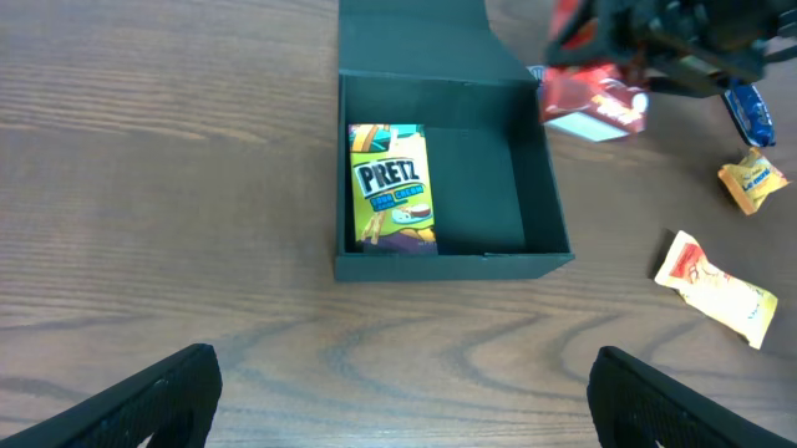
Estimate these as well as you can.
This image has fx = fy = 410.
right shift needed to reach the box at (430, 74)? Yep
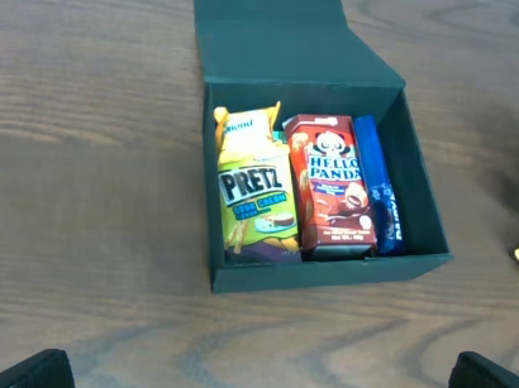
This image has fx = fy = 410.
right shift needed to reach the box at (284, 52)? Yep
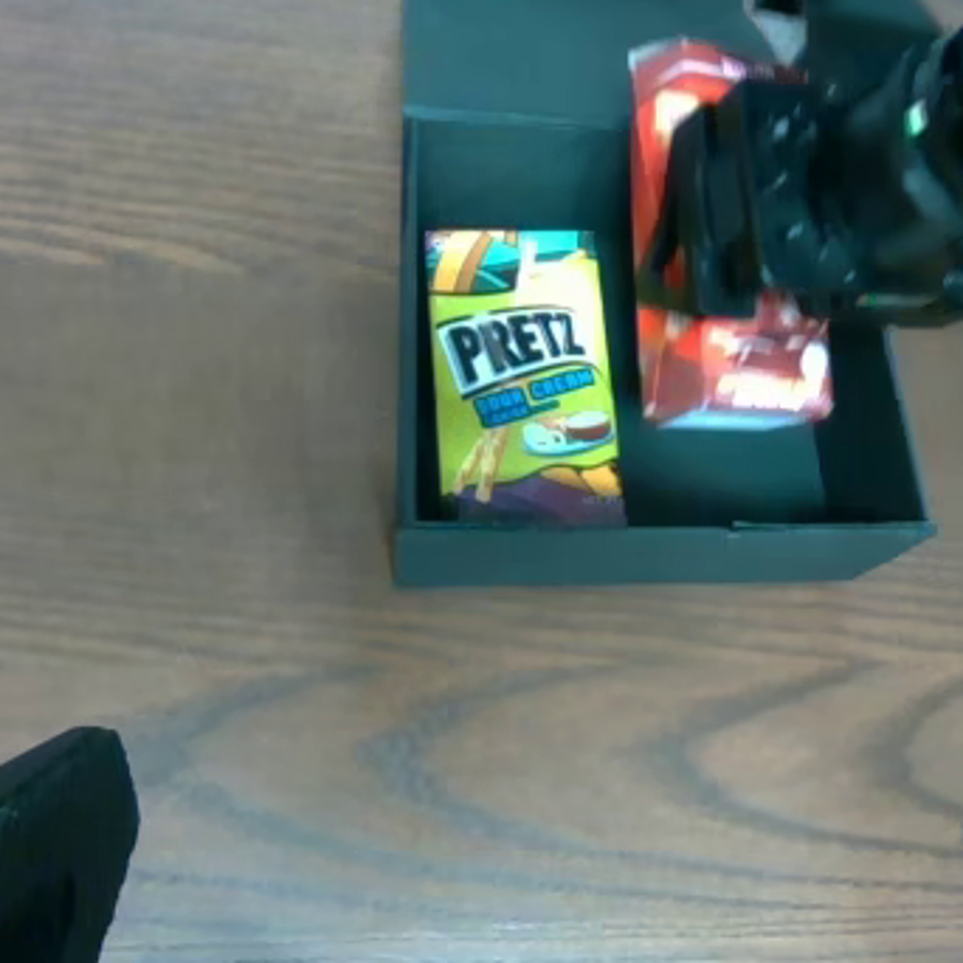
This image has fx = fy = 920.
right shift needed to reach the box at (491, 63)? Nope
